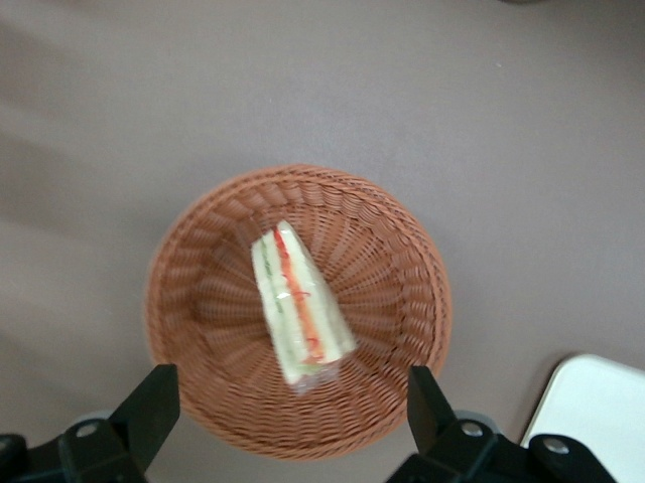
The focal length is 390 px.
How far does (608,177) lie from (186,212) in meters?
0.43

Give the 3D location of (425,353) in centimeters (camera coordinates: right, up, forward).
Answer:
(9.8, -10.5, 38.2)

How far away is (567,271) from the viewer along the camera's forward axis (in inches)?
16.72

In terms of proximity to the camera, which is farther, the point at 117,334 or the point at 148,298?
the point at 117,334

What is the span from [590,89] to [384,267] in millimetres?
279

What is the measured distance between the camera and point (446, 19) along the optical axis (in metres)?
0.39

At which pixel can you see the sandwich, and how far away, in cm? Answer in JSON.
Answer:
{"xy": [297, 302], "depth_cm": 32.4}

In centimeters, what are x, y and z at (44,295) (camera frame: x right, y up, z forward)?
(-30.3, -5.3, 42.0)

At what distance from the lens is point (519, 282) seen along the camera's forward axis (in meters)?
0.43

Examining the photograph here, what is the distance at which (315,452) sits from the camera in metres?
0.39

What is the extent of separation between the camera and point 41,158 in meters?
0.40

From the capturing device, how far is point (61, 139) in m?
0.40

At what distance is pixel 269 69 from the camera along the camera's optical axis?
1.284 ft

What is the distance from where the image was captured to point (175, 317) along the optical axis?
1.288 ft

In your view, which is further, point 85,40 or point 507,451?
point 85,40

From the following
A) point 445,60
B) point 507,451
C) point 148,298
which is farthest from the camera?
point 445,60

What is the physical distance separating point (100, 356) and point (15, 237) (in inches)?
6.07

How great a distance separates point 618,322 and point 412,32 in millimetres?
386
